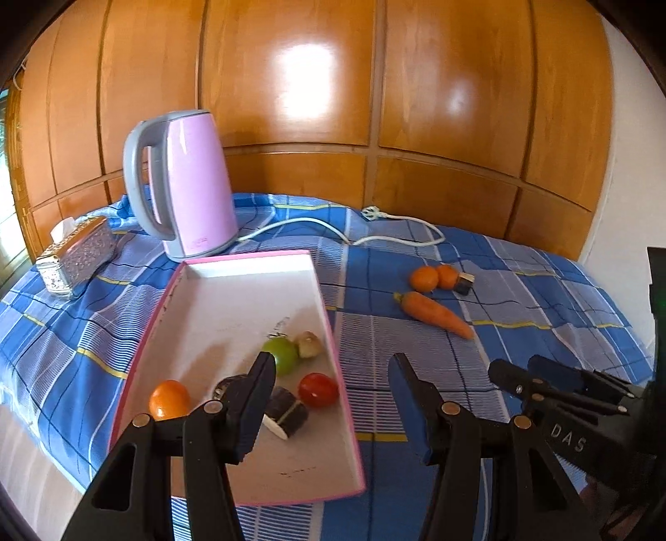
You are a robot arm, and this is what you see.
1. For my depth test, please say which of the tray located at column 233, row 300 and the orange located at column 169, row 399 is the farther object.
The tray
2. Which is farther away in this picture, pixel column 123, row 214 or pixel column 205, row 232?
Pixel column 123, row 214
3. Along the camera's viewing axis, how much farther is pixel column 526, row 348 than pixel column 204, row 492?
215 mm
